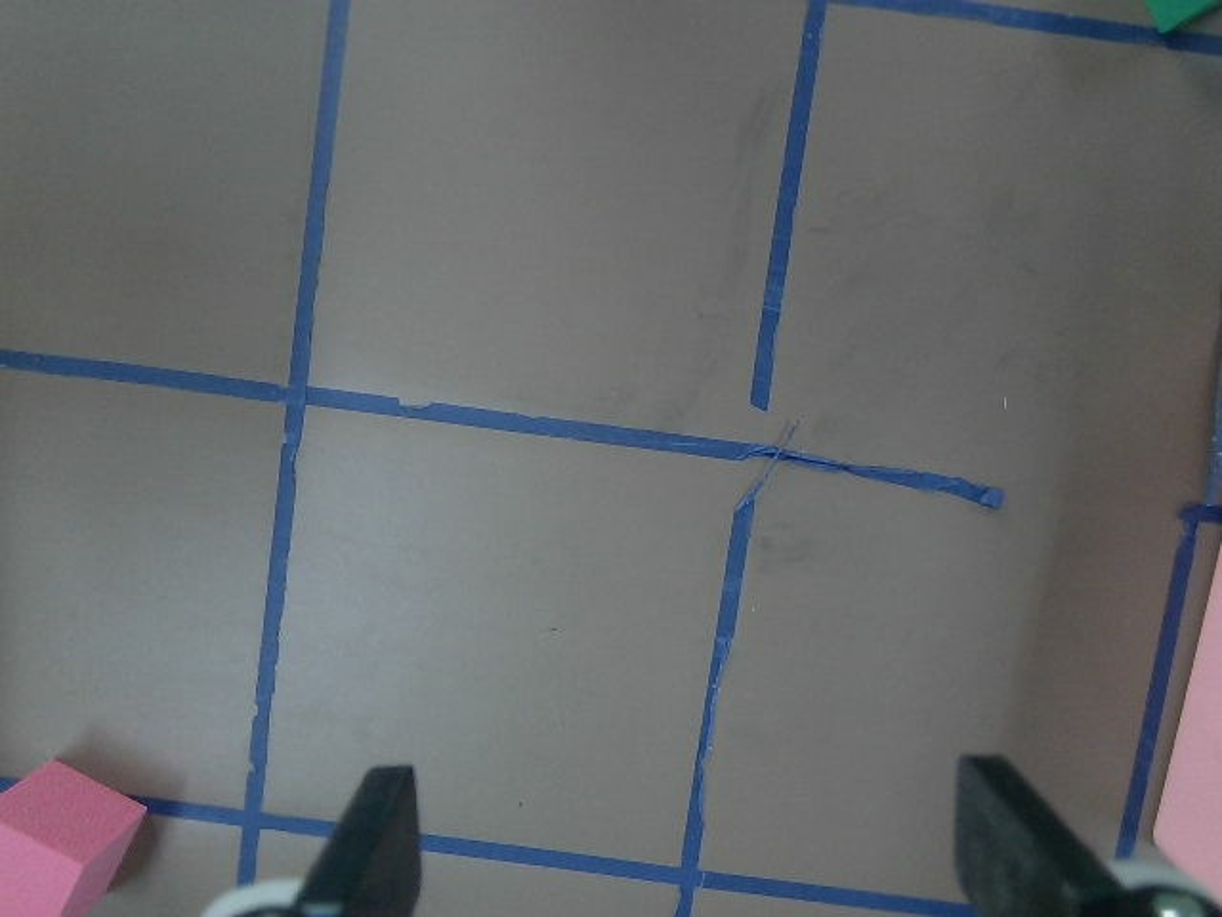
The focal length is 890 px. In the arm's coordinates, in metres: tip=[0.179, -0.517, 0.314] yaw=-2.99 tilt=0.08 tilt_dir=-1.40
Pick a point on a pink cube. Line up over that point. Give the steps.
Pink cube: at (65, 826)
Where the gripper would land: (644, 556)
Error right in the picture ~ -0.298 m
Error up in the picture ~ -0.128 m
Picture right, in the arm's axes = (cos(yaw), sin(yaw)) = (cos(-2.99), sin(-2.99)) = (-0.989, -0.151)
Picture up, in the arm's axes = (-sin(yaw), cos(yaw)) = (0.151, -0.989)
Move = error right * picture right + error up * picture up = -0.298 * (-0.989, -0.151) + (-0.128) * (0.151, -0.989) = (0.275, 0.172) m
Target = tip + move = (0.179, -0.517) + (0.275, 0.172) = (0.454, -0.345) m
Length of the move = sqrt(0.275**2 + 0.172**2) = 0.324 m
Lined up before moving (within 0.02 m)? 0.324 >= 0.02, so no
